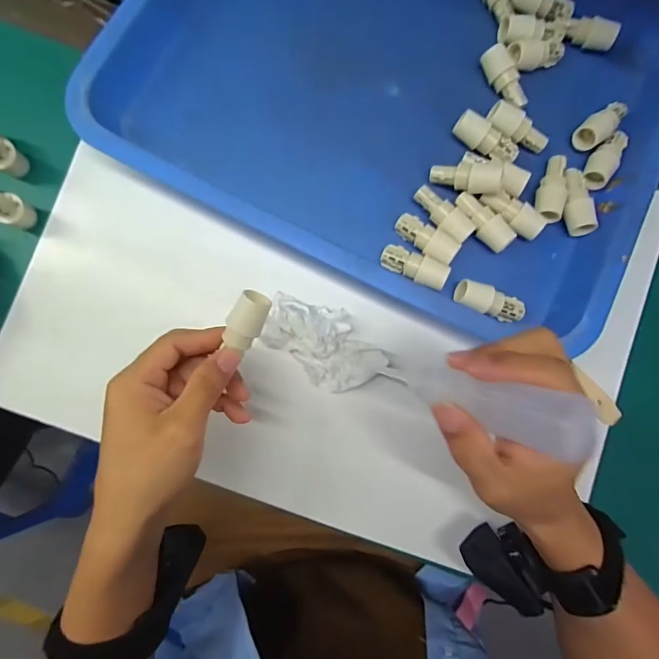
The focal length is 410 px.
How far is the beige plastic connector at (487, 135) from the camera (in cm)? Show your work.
Opposite edges: (460, 117), (513, 162)
Physical span ≈ 5.7 cm
Span in pixels = √((513 − 460)² + (162 − 117)²) = 70 px
Depth = focal length × physical span ÷ span in pixels = 410 × 5.7 ÷ 70 = 33.4 cm
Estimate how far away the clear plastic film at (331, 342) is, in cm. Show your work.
Opposite edges: (274, 296), (377, 375)
Physical span ≈ 10.4 cm
Span in pixels = √((377 − 274)² + (375 − 296)²) = 130 px
Depth = focal length × physical span ÷ span in pixels = 410 × 10.4 ÷ 130 = 32.8 cm
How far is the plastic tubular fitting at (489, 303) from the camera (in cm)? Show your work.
Opposite edges: (456, 286), (524, 317)
Physical span ≈ 5.9 cm
Span in pixels = √((524 − 456)² + (317 − 286)²) = 75 px
Depth = focal length × physical span ÷ span in pixels = 410 × 5.9 ÷ 75 = 32.3 cm
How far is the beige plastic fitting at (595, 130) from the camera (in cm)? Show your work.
Opposite edges: (573, 148), (626, 105)
Physical span ≈ 5.7 cm
Span in pixels = √((626 − 573)² + (148 − 105)²) = 68 px
Depth = focal length × physical span ÷ span in pixels = 410 × 5.7 ÷ 68 = 34.4 cm
